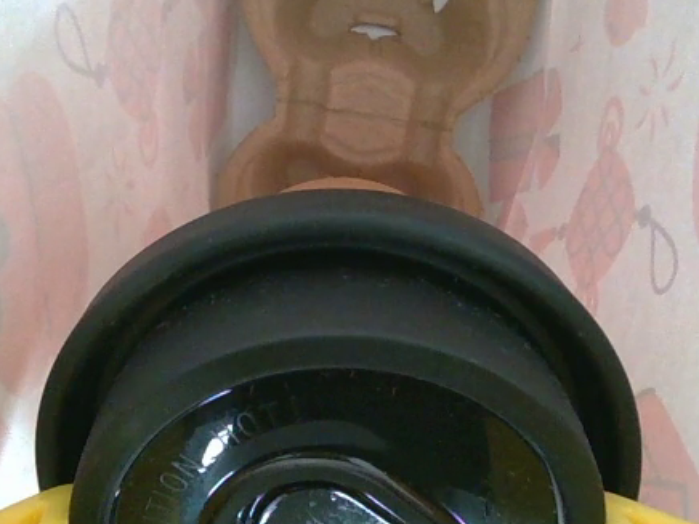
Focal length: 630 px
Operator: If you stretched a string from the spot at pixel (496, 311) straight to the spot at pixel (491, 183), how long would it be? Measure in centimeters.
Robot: 20.0 cm
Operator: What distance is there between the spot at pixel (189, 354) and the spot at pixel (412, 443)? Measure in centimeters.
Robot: 2.9 cm
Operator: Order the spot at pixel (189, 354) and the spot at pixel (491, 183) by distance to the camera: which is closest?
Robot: the spot at pixel (189, 354)
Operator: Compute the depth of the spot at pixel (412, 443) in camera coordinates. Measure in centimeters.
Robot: 7.8 cm
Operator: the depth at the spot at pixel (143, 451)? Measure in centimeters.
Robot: 7.4 cm
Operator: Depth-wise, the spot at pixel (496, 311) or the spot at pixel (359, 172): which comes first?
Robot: the spot at pixel (496, 311)
